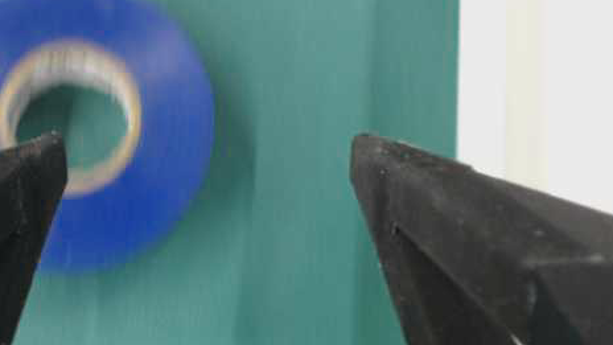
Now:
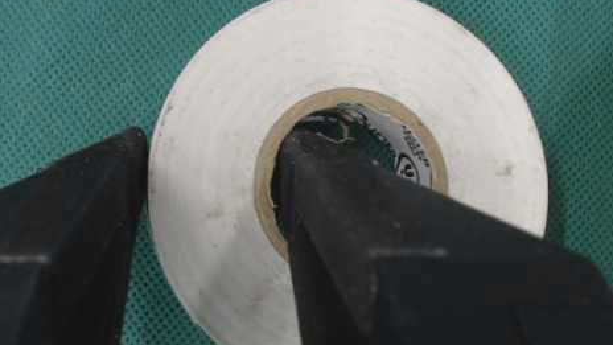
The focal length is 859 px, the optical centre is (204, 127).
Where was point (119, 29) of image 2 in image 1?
out of view
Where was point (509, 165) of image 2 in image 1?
out of view
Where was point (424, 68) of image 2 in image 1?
out of view
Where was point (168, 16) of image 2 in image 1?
out of view
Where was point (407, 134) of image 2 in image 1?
out of view
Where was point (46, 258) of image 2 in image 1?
on the gripper
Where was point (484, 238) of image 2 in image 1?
on the gripper
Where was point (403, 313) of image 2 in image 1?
on the gripper
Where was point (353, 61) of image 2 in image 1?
out of view
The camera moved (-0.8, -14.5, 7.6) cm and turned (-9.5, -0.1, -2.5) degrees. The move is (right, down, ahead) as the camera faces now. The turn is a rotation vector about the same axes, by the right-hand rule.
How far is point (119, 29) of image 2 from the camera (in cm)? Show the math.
In image 1: out of view, so can't triangulate
Depth by eye ~ 17.4 cm
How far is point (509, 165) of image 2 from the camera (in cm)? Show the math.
In image 1: out of view, so can't triangulate
Depth by eye ~ 15.0 cm
